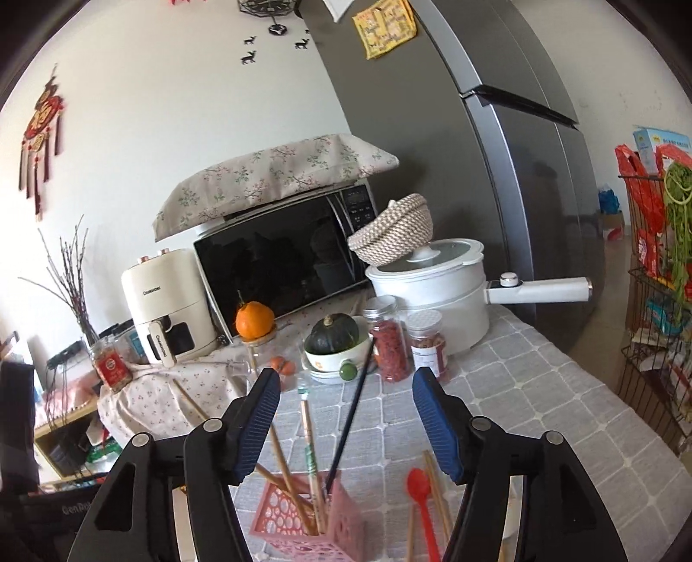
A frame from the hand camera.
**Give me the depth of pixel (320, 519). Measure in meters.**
0.189 meters.

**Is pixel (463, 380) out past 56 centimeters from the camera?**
No.

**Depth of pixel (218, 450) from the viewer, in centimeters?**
6.7 centimeters.

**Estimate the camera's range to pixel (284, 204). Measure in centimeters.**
57.4 centimeters.

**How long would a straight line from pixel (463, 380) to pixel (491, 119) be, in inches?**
20.9 inches.

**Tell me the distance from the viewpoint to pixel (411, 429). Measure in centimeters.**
34.8 centimeters.

